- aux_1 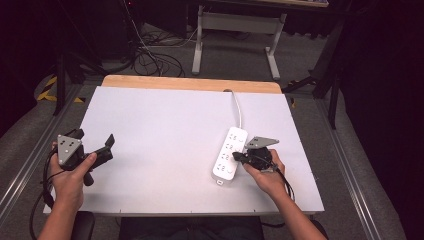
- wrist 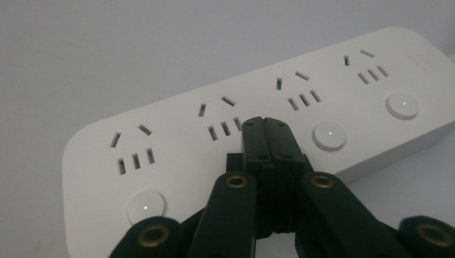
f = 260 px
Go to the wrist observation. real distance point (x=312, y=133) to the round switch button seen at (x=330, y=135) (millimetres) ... 8
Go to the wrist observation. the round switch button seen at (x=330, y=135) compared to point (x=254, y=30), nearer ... round switch button seen at (x=330, y=135)
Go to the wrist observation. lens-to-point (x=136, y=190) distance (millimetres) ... 108
